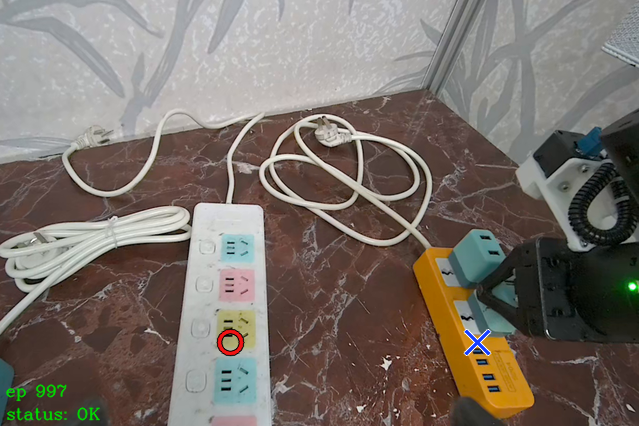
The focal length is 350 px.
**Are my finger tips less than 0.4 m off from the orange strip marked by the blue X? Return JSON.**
{"value": true}

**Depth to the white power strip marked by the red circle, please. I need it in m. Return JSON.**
{"value_m": 0.305}

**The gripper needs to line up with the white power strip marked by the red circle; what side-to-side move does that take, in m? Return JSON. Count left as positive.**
{"left_m": 0.039}

